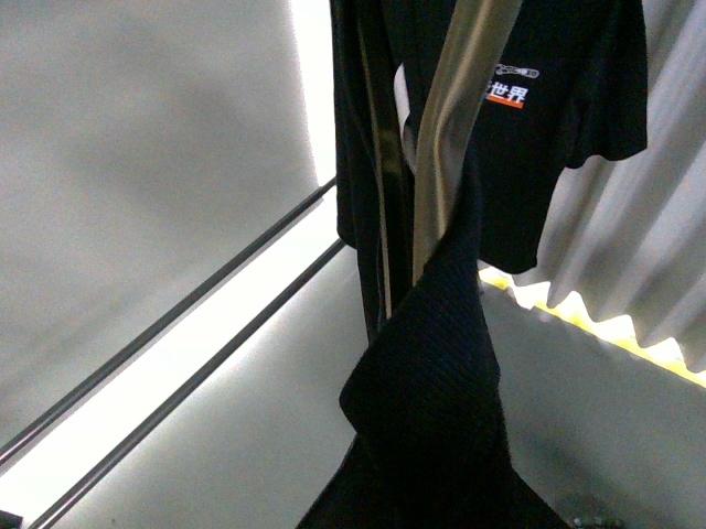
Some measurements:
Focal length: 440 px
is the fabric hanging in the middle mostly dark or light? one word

dark

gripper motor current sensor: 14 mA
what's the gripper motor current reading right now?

the gripper motor current reads 14 mA.

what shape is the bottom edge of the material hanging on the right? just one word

wavy

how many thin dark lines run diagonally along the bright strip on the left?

there are two dark lines along the bright strip.

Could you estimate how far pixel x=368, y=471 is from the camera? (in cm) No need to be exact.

6

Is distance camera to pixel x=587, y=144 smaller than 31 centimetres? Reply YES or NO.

NO.

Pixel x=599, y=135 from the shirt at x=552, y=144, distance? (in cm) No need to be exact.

8

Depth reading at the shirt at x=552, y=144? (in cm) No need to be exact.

75

